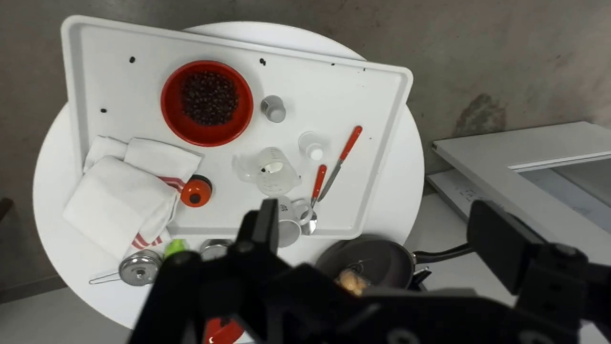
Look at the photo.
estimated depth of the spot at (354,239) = 94.2 centimetres
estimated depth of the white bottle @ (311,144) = 75.0 centimetres
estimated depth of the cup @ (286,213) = 80.2 centimetres
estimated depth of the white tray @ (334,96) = 73.7 centimetres
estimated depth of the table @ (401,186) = 90.3 centimetres
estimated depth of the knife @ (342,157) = 80.8 centimetres
